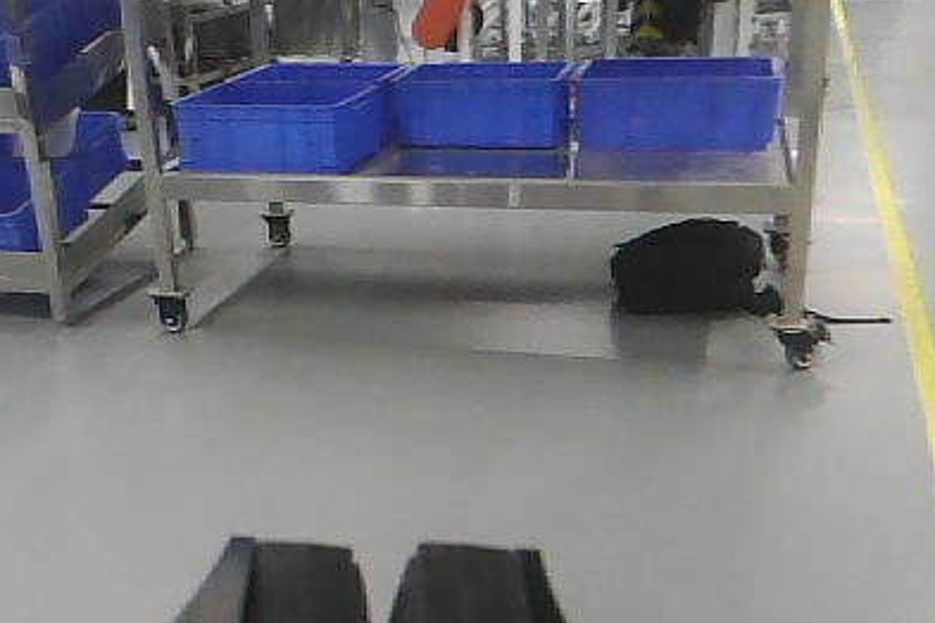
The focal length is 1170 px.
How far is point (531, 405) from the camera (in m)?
2.284
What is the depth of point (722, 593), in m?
1.678
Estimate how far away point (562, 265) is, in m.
3.039
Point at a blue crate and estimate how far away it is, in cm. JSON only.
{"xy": [641, 103], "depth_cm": 265.7}
